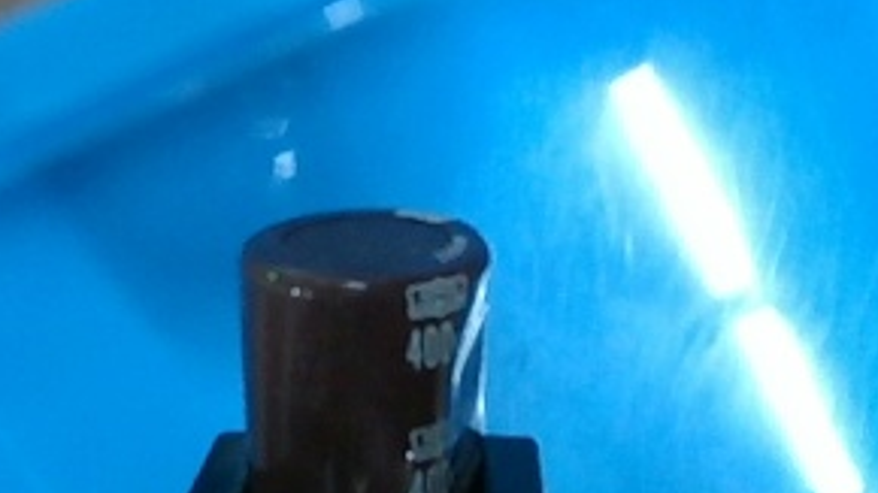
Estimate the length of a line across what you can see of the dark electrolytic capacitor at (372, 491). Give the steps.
Physical span ≈ 2.5 cm
Endpoints: (249, 491), (467, 491)
Span in the image = 467 - 249 = 218 px
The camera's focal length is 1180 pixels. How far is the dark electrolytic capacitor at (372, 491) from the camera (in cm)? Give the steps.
Depth = focal length · physical span / span in the image = 1180 · 2.5 / 218 = 13.5 cm
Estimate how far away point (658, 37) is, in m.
0.20
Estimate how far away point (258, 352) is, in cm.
13.2
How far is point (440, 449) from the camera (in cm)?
13.1
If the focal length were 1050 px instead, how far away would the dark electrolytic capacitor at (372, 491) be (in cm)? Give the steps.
Depth = focal length · physical span / span in the image = 1050 · 2.5 / 218 = 12.0 cm
